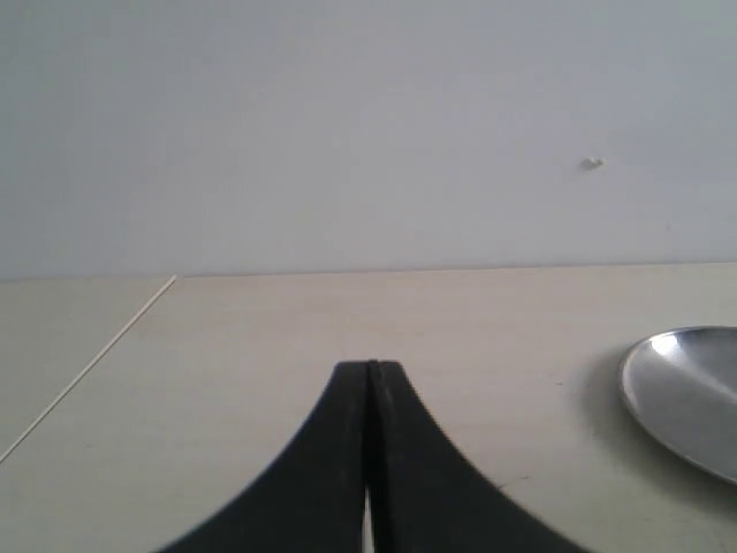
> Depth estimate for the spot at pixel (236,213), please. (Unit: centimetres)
69.8 cm.
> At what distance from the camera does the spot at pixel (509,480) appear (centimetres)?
38.7 cm.
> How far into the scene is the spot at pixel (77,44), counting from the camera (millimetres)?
618 mm.
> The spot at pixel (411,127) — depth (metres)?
0.626 m.
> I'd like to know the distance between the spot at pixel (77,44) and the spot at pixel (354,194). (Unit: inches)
13.4 in.
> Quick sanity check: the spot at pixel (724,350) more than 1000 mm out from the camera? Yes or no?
No.
